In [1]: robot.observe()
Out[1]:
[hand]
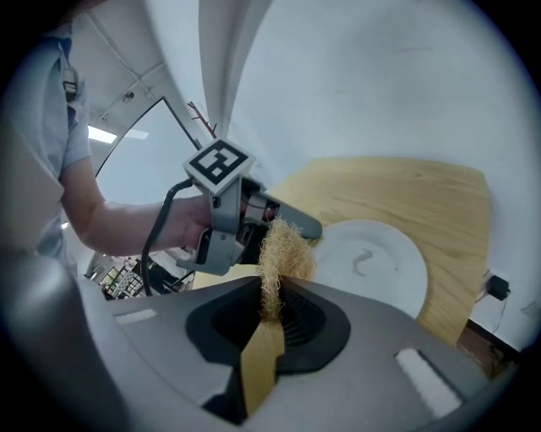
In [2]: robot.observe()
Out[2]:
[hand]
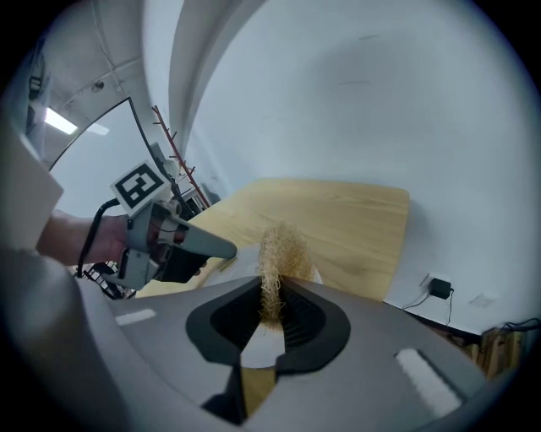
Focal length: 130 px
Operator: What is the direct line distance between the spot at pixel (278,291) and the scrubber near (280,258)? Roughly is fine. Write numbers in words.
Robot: Three centimetres.
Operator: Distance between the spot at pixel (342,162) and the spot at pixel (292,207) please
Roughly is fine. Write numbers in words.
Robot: Eighteen centimetres.
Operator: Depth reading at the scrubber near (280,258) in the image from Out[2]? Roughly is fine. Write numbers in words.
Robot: Eleven centimetres.
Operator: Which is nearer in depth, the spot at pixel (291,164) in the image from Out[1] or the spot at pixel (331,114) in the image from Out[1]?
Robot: The spot at pixel (331,114) in the image from Out[1].
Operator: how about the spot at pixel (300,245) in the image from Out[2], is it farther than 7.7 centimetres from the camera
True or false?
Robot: True.
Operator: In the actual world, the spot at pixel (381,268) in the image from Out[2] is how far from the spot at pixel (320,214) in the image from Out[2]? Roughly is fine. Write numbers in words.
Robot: Fourteen centimetres.
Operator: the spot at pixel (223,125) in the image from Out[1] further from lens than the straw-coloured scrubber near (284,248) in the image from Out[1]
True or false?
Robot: True.
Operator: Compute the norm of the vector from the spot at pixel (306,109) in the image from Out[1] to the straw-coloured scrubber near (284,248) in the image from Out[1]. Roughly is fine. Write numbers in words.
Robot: Fifty centimetres.
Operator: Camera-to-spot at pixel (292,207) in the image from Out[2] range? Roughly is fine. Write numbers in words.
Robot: Twenty-nine centimetres.
